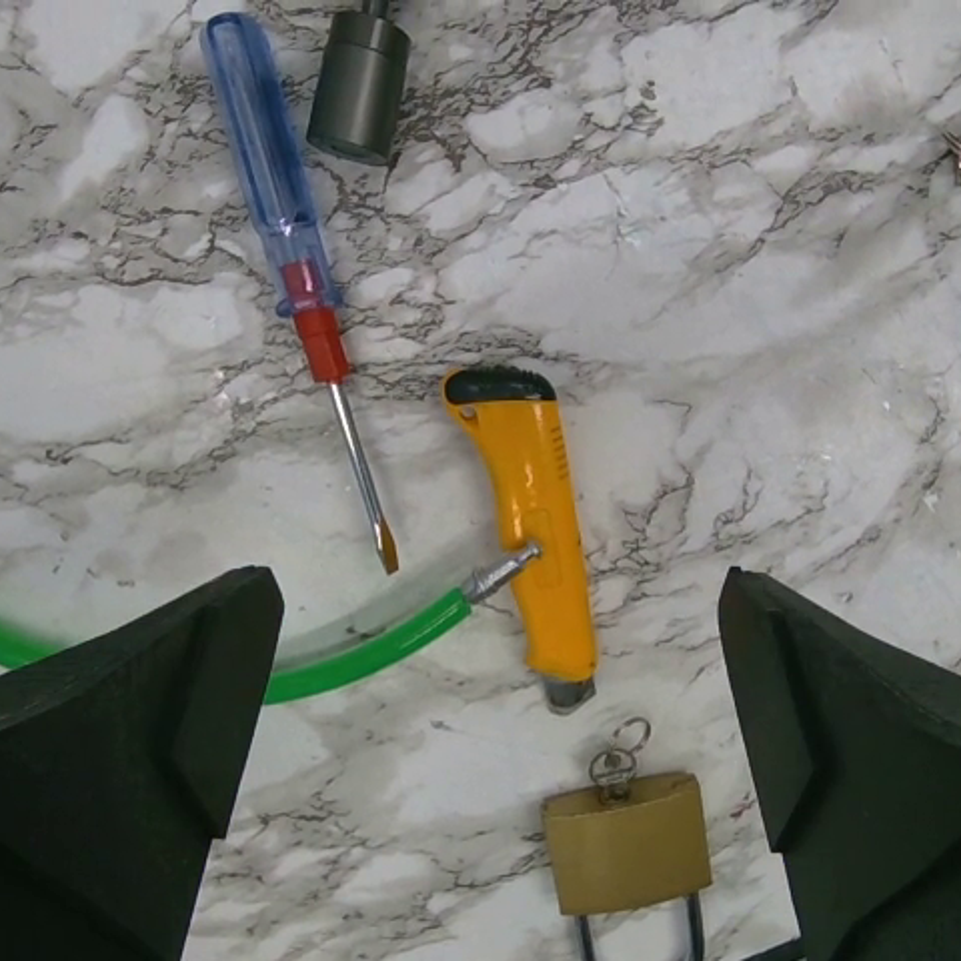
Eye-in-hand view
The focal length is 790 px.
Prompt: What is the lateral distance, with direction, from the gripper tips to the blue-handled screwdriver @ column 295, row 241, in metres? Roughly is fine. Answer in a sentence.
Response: The left/right gap between the gripper fingers and the blue-handled screwdriver @ column 295, row 241 measures 0.07 m left.

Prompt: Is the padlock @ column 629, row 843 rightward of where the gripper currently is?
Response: Yep.

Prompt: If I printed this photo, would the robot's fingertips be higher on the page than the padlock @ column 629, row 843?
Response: Yep.

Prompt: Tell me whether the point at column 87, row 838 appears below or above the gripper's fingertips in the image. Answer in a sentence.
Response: In the image, the point at column 87, row 838 is below the gripper's fingertips.

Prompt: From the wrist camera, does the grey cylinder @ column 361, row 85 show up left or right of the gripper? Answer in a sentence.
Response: In the photo, the grey cylinder @ column 361, row 85 is found to the left of the gripper.

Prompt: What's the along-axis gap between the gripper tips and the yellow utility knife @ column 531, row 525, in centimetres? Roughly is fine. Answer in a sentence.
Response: Measured along the approach axis, the fingertips are short of the yellow utility knife @ column 531, row 525 by 9 cm.

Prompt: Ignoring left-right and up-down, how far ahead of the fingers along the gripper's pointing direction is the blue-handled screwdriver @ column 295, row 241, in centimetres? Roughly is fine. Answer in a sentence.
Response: The forward distance from the fingertips along the gripper's pointing direction to the blue-handled screwdriver @ column 295, row 241 is 15 cm.

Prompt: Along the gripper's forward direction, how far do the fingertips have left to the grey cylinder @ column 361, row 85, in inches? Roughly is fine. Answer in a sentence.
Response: The forward offset of the grey cylinder @ column 361, row 85 from the gripper's fingertips along the approach axis is 7 in.

